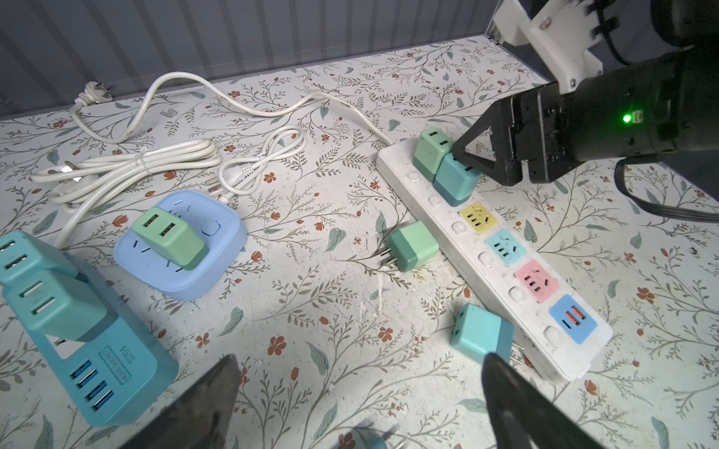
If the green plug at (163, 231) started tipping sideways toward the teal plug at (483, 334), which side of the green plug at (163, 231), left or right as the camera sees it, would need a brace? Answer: right
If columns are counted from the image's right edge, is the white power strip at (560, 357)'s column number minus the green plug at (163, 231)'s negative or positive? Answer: negative
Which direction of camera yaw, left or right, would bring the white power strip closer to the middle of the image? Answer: right
